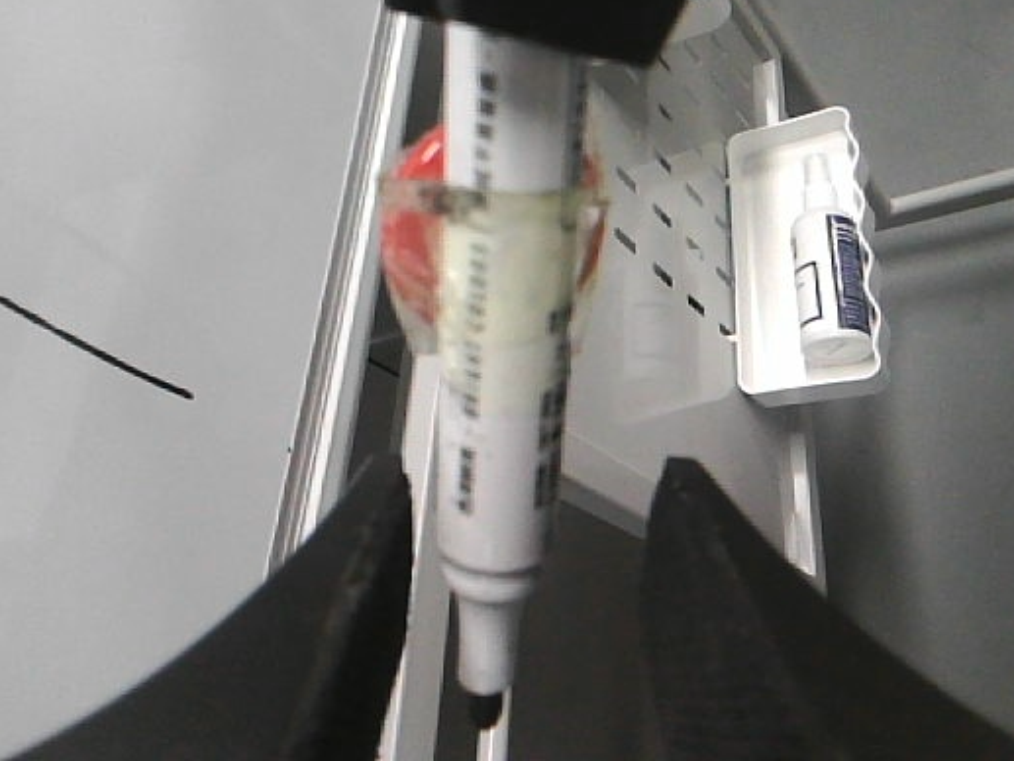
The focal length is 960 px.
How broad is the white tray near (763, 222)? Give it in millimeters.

About 88 millimeters.

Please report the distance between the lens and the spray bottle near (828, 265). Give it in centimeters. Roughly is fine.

About 59 centimeters.

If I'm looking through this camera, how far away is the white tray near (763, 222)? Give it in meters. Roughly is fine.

About 0.65 meters.

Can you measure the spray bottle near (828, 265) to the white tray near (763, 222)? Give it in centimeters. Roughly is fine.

About 7 centimeters.

